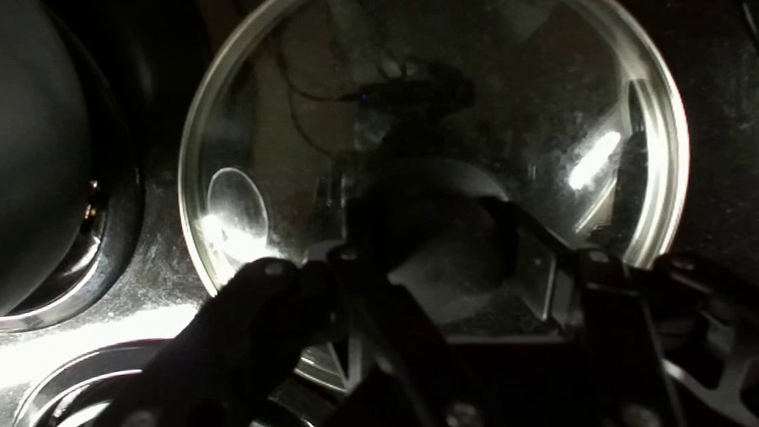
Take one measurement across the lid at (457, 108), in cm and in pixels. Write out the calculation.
Physical size ≈ 19.1 cm
Edges: (186, 124), (678, 95)
Size in pixels = √((678 - 186)² + (124 - 95)²) = 493 px
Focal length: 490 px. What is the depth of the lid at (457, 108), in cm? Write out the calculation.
Distance from the camera = focal length · physical size / size in pixels = 490 · 19.1 / 493 = 19.0 cm
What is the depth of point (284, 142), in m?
0.215
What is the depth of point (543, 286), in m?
0.131
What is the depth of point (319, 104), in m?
0.208
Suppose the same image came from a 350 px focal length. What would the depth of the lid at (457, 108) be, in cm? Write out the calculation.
Distance from the camera = focal length · physical size / size in pixels = 350 · 19.1 / 493 = 13.6 cm
